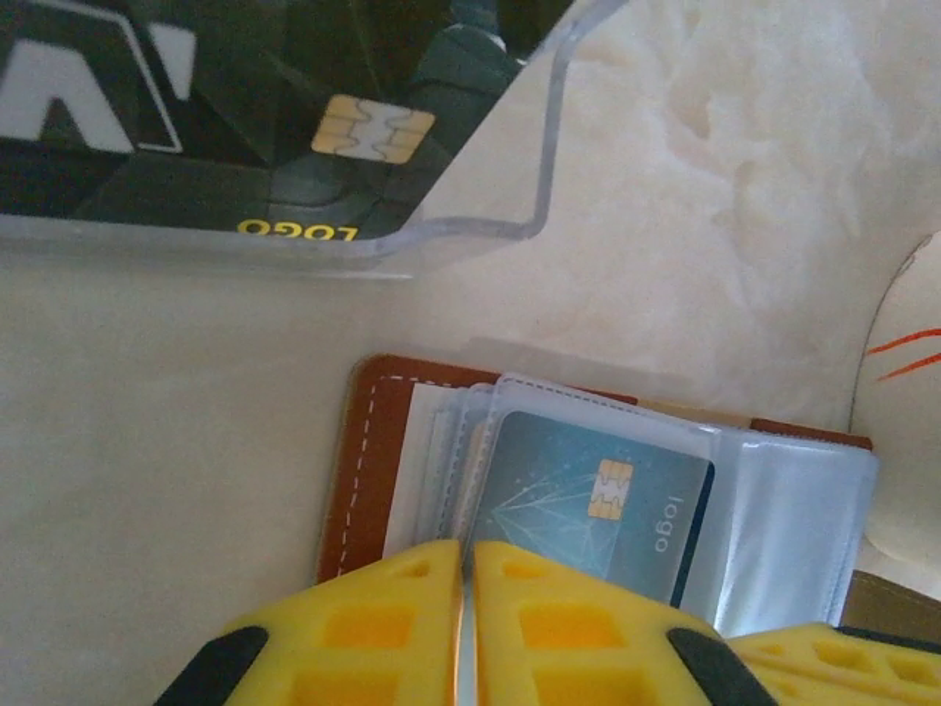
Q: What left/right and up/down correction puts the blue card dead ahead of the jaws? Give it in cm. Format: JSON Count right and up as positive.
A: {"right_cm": 2.7, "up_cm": 0.0}
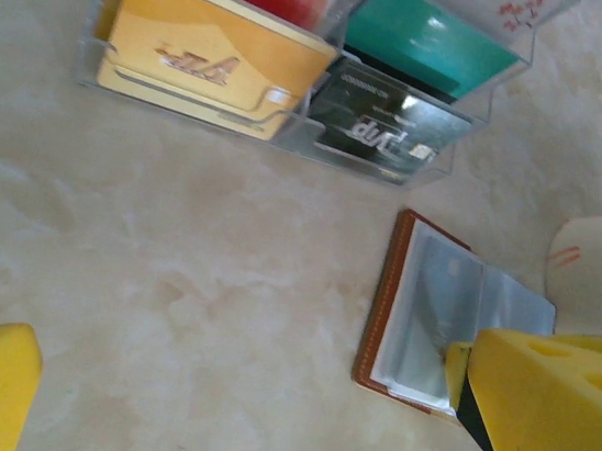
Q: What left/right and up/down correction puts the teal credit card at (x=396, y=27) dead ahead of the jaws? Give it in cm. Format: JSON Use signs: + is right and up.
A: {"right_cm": 6.2, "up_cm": 5.4}
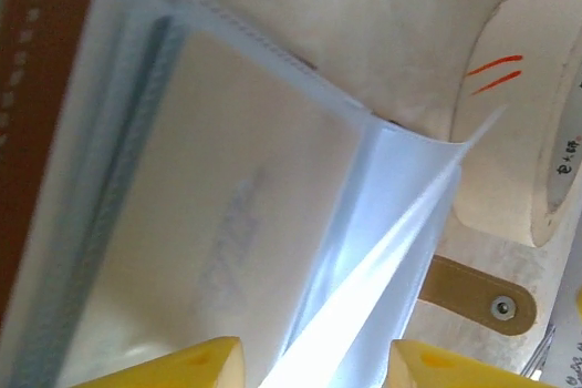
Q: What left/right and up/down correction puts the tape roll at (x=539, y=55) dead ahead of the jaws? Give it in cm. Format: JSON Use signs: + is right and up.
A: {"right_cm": 8.3, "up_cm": 5.0}
